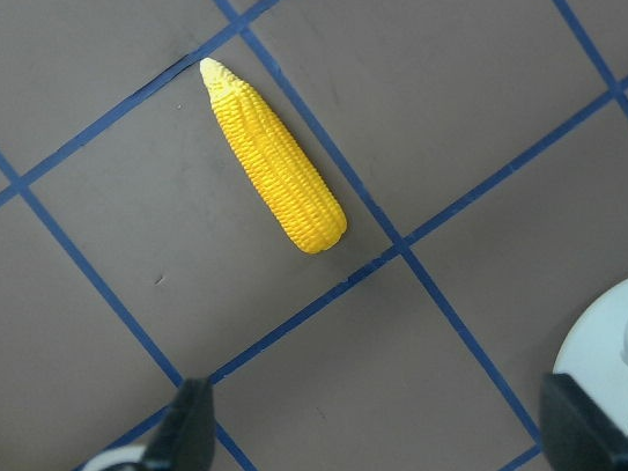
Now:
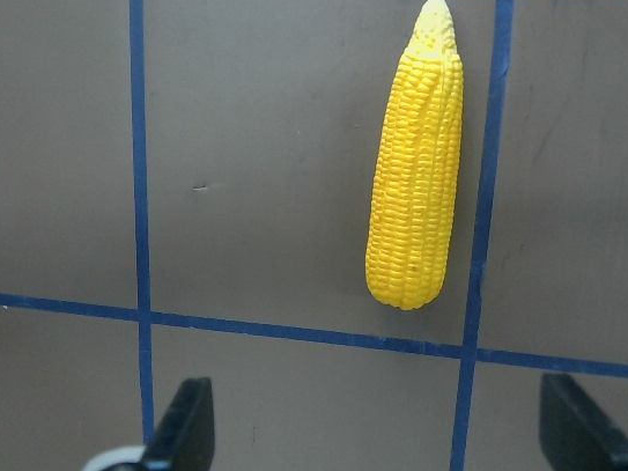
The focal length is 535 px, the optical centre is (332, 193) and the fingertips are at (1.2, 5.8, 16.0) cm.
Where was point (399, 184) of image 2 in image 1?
[267, 175]
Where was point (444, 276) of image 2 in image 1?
[341, 208]
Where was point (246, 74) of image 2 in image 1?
[133, 188]
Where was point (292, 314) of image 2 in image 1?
[279, 312]
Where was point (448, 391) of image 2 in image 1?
[411, 281]
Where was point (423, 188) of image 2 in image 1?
[282, 166]
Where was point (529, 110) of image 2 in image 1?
[310, 79]
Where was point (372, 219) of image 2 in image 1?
[271, 208]
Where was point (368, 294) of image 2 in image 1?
[307, 255]
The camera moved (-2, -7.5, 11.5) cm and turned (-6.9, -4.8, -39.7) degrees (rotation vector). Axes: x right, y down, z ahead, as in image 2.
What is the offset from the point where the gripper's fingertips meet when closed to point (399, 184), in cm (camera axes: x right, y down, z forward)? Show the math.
Same point in image 1: (267, 175)
Lens distortion: small
Without the rotation = (267, 175) rotated by (6.9, 4.8, 39.7) degrees = (356, 92)
Shift in y = 92 - 184 = -92 px
Pixels from centre = 92 - 193 = -101 px
Depth = (focal length × move down - pixels from centre × move ahead) / shift = (535 × (-7.5) - (-101) × 11.5) / (-92) = (-4012.5 - (-1161.5)) / (-92) = -2851 / (-92) = 31.0 cm
Right of the camera = (x - centre x) × depth / focal length = (399 - 332) × 31.0 / 535 = 3.9 cm
Down from the camera = (y - centre y) × depth / focal length = (184 - 193) × 31.0 / 535 = -0.5 cm
Offset = (right, down, depth) - fingertips = (3.9, -0.5, 31.0) - (1.2, 5.8, 16.0) = (2.7, -6.3, 15.0) cm
If I closed now, would that point be between the fingertips? no
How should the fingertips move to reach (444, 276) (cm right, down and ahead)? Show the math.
Same point in image 1: (341, 208)
Lens distortion: small
Without the rotation = (341, 208) rotated by (6.9, 4.8, 39.7) degrees = (392, 166)
Shift in y = 166 - 276 = -110 px
Pixels from centre = 166 - 193 = -27 px
Depth = (focal length × move down - pixels from centre × move ahead) / shift = (535 × (-7.5) - (-27) × 11.5) / (-110) = (-4012.5 - (-310.5)) / (-110) = -3702 / (-110) = 33.7 cm
Right of the camera = (x - centre x) × depth / focal length = (444 - 332) × 33.7 / 535 = 7.1 cm
Down from the camera = (y - centre y) × depth / focal length = (276 - 193) × 33.7 / 535 = 5.2 cm
Offset = (right, down, depth) - fingertips = (7.1, 5.2, 33.7) - (1.2, 5.8, 16.0) = (5.9, -0.6, 17.7) cm
If I closed now, would that point be between the fingertips? no
